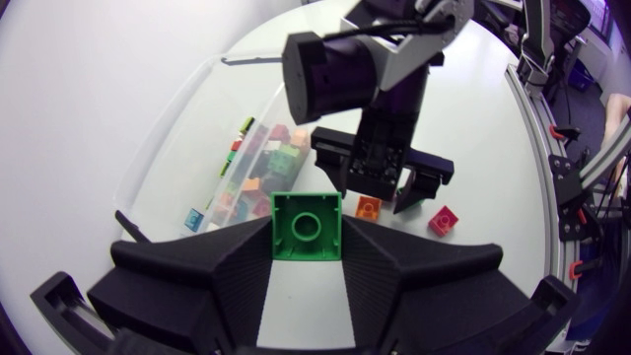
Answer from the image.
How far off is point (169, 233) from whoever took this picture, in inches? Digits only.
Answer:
10.6
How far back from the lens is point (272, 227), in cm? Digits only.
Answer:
10.0
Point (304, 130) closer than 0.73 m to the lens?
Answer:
yes
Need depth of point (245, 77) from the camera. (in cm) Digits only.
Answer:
33.6
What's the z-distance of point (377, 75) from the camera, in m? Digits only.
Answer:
0.144
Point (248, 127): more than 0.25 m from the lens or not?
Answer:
yes
